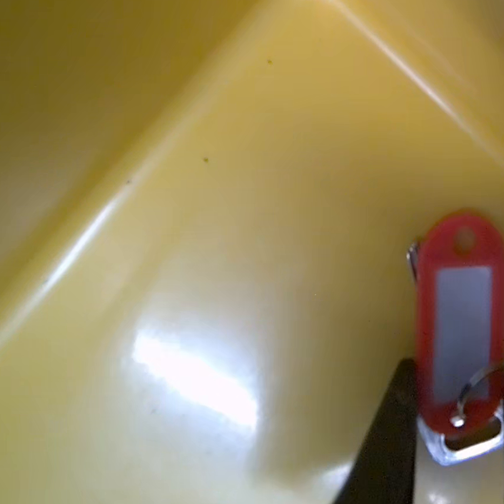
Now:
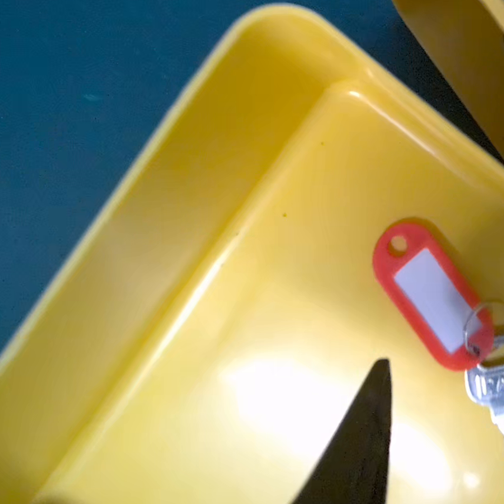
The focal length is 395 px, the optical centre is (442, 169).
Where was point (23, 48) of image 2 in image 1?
out of view
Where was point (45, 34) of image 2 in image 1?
out of view
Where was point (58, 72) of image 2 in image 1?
out of view
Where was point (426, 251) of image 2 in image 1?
moved
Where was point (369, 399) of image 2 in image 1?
on the gripper
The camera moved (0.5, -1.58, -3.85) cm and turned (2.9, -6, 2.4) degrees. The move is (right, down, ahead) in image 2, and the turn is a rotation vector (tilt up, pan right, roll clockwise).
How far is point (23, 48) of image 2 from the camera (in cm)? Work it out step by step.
Same point in image 1: out of view, so can't triangulate
Estimated depth ~ 12.8 cm
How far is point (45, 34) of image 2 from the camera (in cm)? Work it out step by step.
Same point in image 1: out of view, so can't triangulate
Estimated depth ~ 12.9 cm
